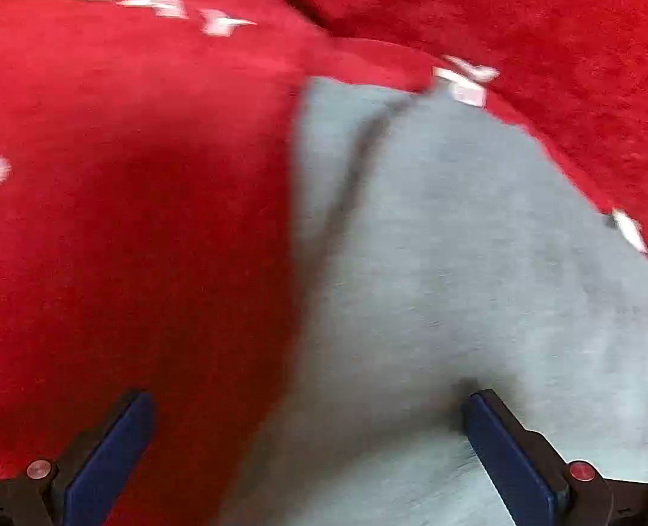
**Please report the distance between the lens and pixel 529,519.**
6.3 centimetres

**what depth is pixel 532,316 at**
13.9 centimetres

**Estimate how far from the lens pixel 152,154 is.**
14.1 centimetres

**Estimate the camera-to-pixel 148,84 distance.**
15.1 centimetres

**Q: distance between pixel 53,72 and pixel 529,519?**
24.1 centimetres

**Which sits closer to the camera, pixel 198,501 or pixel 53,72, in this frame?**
pixel 198,501

